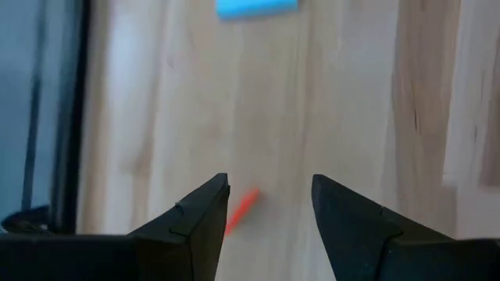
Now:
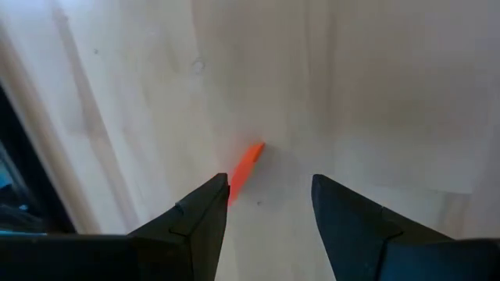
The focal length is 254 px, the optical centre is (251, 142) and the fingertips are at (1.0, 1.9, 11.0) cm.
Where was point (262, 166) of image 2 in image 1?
[257, 210]
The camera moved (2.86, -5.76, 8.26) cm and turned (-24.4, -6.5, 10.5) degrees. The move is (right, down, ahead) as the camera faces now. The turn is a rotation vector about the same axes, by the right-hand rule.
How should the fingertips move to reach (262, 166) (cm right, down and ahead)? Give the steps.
Match in image 1: (257, 210)
Lens distortion: small
Without the rotation = (257, 210) rotated by (24.4, 6.5, -10.5) degrees = (288, 96)
Shift in y = 96 − 166 = -70 px
Pixels from centre = 96 − 142 = -46 px
Depth = (focal length × move down − pixels from centre × move ahead) / shift = (254 × (-5.76) − (-46) × 8.26) / (-70) = (-1463.04 − (-379.96)) / (-70) = -1083.08 / (-70) = 15.5 cm
Right of the camera = (x − centre x) × depth / focal length = (262 − 251) × 15.5 / 254 = 0.7 cm
Down from the camera = (y − centre y) × depth / focal length = (166 − 142) × 15.5 / 254 = 1.5 cm
From the fingertips = (right, down, depth) − fingertips = (0.7, 1.5, 15.5) − (1.0, 1.9, 11.0) = (-0.3, -0.4, 4.5) cm
Between the fingers? no
